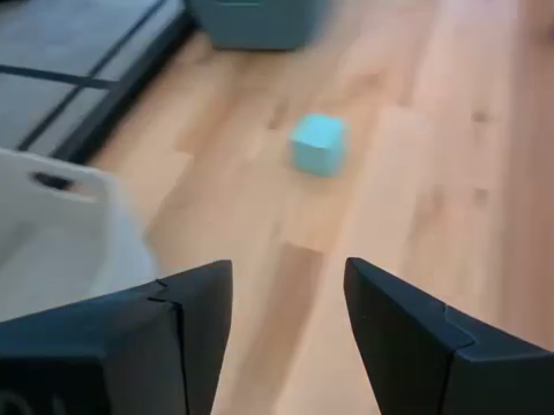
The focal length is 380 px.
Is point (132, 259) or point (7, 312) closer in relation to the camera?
point (132, 259)

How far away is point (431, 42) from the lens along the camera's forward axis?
35.7 centimetres

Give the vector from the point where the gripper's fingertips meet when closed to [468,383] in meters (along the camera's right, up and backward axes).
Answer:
(0.024, -0.005, 0.055)

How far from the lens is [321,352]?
209 millimetres

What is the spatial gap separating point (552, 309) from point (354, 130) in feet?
0.567

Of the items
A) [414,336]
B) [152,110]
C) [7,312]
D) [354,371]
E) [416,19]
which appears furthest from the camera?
[416,19]

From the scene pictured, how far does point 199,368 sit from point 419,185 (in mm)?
233

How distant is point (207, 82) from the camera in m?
0.363

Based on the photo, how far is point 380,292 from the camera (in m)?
0.082

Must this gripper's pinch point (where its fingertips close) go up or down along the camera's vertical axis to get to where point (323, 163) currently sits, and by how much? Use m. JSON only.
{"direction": "up", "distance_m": 0.052}

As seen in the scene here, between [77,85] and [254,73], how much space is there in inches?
73.67

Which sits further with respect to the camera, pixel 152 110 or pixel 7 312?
pixel 152 110

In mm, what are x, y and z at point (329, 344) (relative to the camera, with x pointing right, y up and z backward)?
(29, -77, -211)

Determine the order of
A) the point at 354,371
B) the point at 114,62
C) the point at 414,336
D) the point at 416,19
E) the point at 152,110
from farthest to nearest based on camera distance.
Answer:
the point at 114,62, the point at 416,19, the point at 152,110, the point at 354,371, the point at 414,336

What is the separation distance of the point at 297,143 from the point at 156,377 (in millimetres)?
228

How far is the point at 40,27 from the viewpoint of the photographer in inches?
90.33

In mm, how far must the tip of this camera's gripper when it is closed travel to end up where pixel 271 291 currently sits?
127

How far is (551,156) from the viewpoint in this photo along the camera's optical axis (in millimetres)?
268

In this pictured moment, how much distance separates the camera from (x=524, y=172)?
0.263 meters

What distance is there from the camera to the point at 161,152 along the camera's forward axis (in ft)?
1.033

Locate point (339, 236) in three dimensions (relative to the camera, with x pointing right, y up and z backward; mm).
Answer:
(41, -19, -250)

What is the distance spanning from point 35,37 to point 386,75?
2644 mm

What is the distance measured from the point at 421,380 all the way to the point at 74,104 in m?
2.057

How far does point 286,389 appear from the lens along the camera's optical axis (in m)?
0.200

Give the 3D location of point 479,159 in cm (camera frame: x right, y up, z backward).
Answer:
(14.3, 3.4, -27.3)

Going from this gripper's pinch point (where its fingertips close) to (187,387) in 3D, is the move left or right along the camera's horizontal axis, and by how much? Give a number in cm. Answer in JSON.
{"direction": "left", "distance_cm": 1.8}

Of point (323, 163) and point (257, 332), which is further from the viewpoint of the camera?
point (323, 163)
